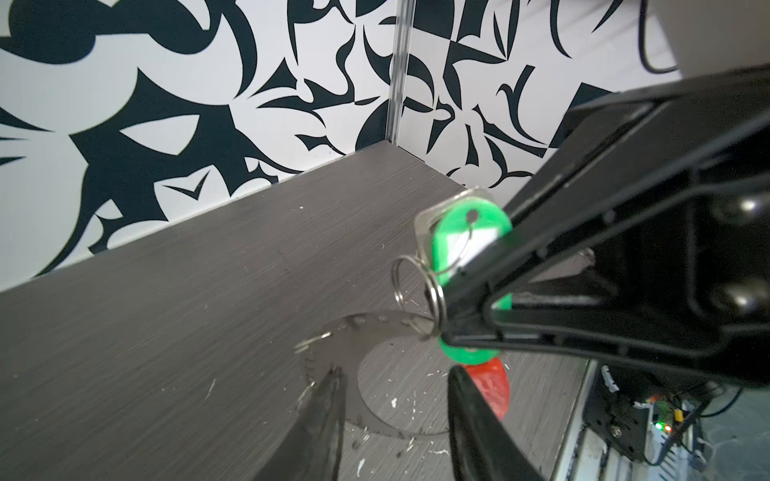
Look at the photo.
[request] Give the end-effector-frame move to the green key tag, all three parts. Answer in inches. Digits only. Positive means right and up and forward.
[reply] (+0.9, +2.2, +0.2)
